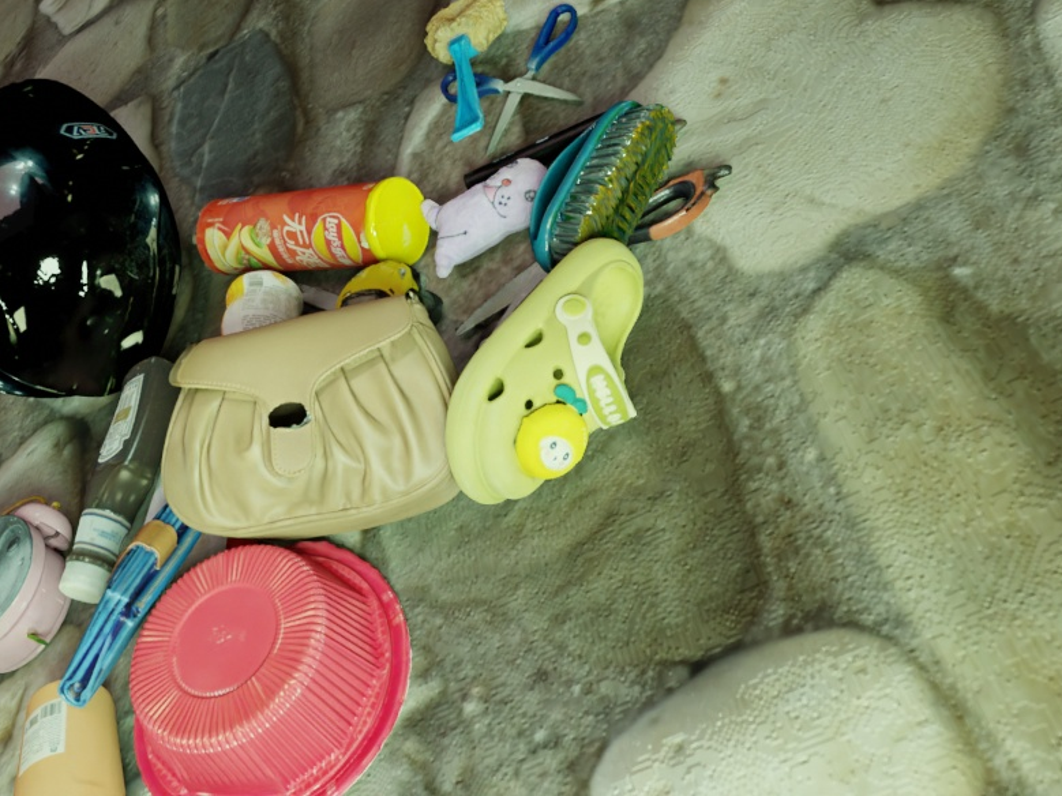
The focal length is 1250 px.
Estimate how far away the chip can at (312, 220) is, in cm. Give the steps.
Opposite edges: (194, 232), (427, 220)
Physical size parallel to the image plane ≈ 19.4 cm
Size in the image = √((427 - 194)² + (232 - 220)²) = 233 px
Depth = focal length · physical size / size in the image = 1250 · 19.4 / 233 = 104.1 cm
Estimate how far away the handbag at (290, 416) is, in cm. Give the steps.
Opposite edges: (160, 470), (450, 468)
Physical size parallel to the image plane ≈ 18.9 cm
Size in the image = √((450 - 160)² + (470 - 468)²) = 290 px
Depth = focal length · physical size / size in the image = 1250 · 18.9 / 290 = 81.5 cm
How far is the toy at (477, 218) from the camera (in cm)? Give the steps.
Opposite edges: (429, 219), (546, 168)
Physical size parallel to the image plane ≈ 9.6 cm
Size in the image = √((546 - 429)² + (219 - 168)²) = 128 px
Depth = focal length · physical size / size in the image = 1250 · 9.6 / 128 = 93.8 cm
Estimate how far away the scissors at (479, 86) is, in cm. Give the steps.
Opposite edges: (574, 7), (452, 140)
Physical size parallel to the image plane ≈ 15.2 cm
Size in the image = √((574 - 452)² + (140 - 7)²) = 180 px
Depth = focal length · physical size / size in the image = 1250 · 15.2 / 180 = 105.6 cm
